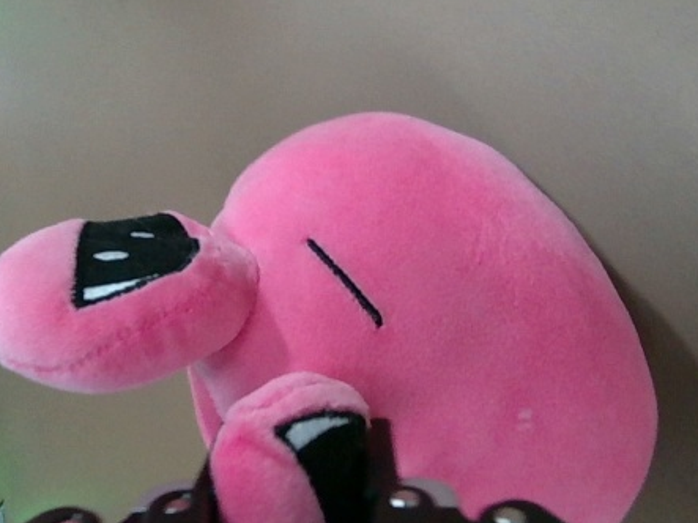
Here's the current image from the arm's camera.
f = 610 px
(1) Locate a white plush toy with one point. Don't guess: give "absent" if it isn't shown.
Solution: absent
